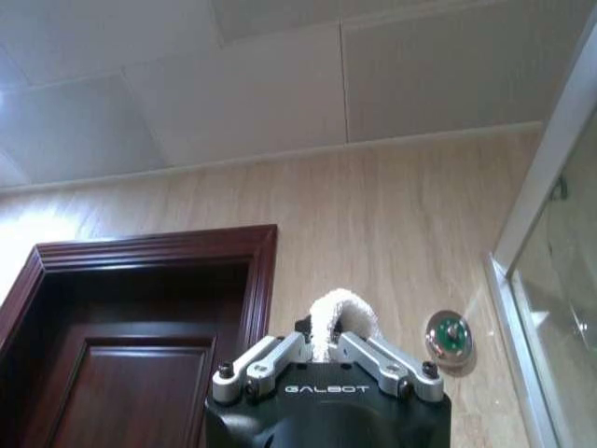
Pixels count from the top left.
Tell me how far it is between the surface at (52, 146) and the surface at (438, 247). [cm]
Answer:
roughly 124.8 cm
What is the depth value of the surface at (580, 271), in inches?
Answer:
roughly 18.1 in
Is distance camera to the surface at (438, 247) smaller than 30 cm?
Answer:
no
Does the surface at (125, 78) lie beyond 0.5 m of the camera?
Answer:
yes
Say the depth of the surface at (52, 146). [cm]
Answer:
roughly 102.5 cm
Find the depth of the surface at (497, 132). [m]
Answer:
roughly 0.847 m
